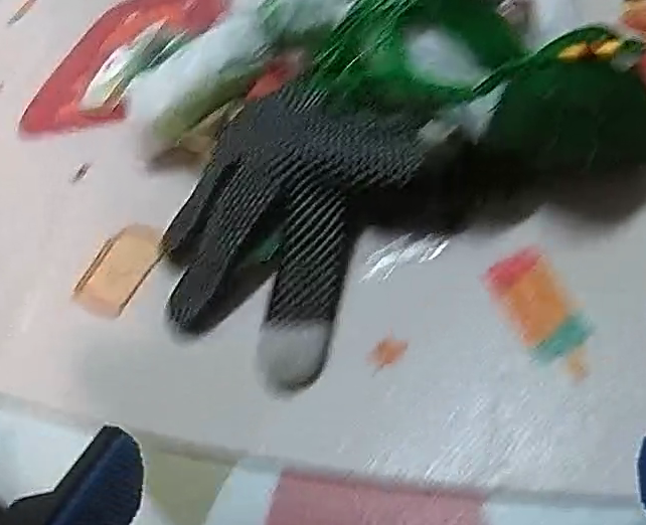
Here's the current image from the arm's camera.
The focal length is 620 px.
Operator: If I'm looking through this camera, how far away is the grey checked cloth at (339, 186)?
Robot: I don't see the grey checked cloth anywhere in the frame.
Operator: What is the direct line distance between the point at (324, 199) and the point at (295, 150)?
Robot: around 2.2 cm
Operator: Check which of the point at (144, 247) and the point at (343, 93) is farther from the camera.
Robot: the point at (144, 247)
